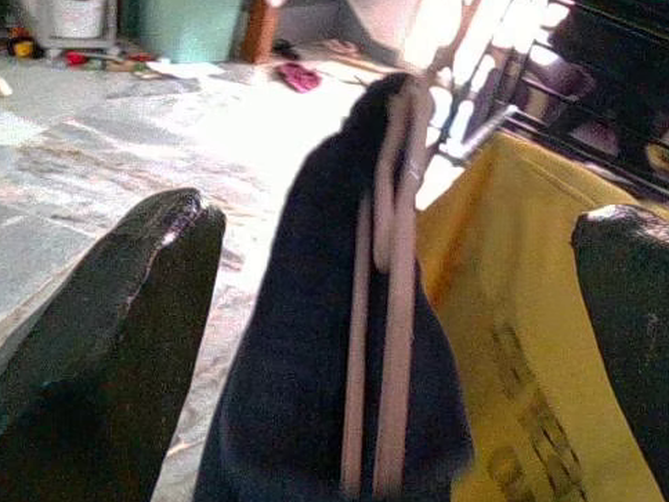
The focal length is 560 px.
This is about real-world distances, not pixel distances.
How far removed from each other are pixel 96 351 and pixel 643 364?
71 millimetres

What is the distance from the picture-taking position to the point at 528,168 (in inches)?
12.37

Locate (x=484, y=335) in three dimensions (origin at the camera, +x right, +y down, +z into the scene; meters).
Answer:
(0.088, 0.050, 0.331)

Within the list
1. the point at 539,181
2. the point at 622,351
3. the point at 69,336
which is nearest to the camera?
the point at 69,336

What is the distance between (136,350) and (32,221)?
129.3 cm

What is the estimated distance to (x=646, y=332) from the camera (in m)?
0.077

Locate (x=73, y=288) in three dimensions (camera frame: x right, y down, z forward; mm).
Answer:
(-32, 5, 71)

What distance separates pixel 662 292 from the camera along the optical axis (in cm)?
7.2

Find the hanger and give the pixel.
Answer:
(394, 311)

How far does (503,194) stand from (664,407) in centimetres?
27.0

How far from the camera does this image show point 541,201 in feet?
0.986

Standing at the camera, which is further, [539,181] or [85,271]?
[539,181]

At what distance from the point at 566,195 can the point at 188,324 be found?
24.4 cm

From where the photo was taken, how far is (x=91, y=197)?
1.321m

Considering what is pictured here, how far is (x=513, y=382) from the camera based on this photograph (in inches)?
11.72

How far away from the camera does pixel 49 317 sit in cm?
6.7

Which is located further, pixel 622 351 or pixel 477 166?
pixel 477 166

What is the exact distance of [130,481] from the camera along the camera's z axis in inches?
2.85
